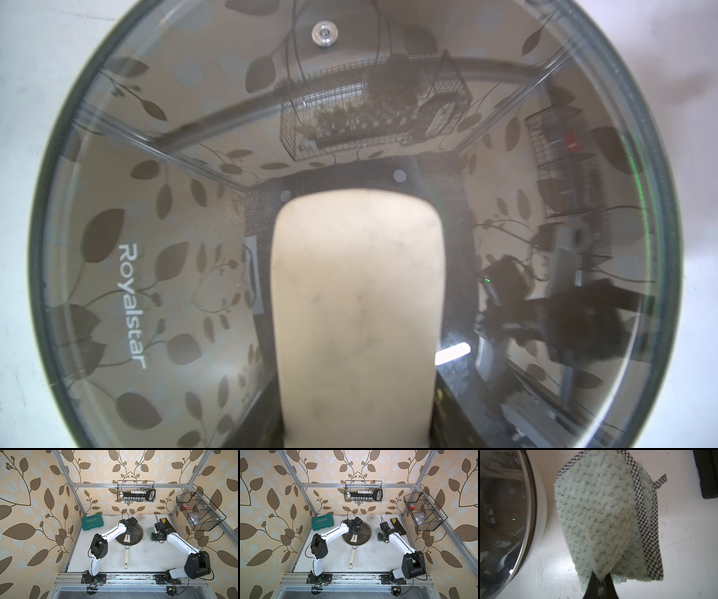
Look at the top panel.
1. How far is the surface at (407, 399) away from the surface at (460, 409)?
0.6 inches
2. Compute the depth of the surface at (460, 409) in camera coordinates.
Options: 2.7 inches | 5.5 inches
2.7 inches
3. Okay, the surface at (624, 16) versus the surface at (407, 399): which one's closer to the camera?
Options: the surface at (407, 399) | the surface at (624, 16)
the surface at (407, 399)
